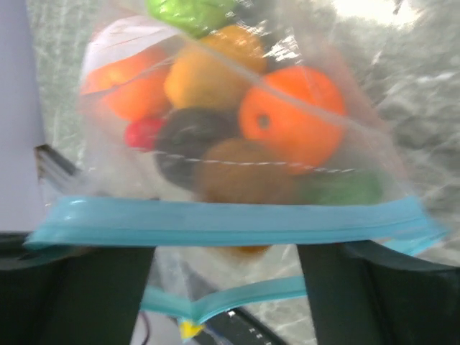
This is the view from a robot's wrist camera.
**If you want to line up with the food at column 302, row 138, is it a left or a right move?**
For the food at column 302, row 138, it's right.

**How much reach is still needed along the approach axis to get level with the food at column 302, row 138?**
The food at column 302, row 138 is 0.053 metres ahead.

